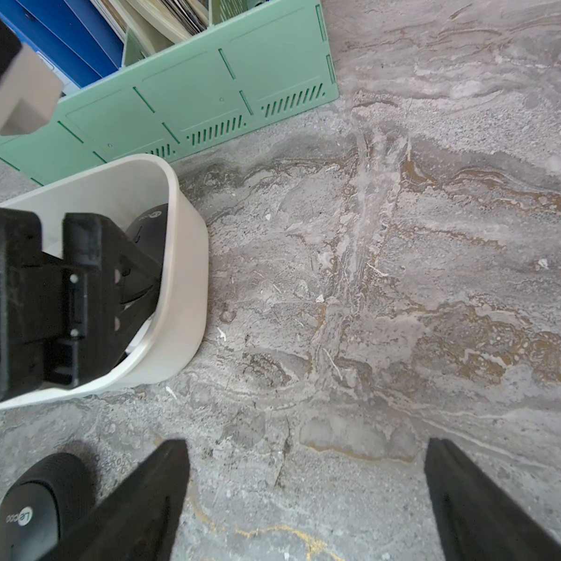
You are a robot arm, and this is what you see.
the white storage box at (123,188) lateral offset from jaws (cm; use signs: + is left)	+16.0
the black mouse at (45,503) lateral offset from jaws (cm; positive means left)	+17.3
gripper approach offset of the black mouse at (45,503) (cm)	5.7
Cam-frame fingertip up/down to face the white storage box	up
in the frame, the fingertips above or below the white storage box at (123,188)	below
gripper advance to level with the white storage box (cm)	20.6
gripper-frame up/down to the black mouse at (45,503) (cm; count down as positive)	+12.8
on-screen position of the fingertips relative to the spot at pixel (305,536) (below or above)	above
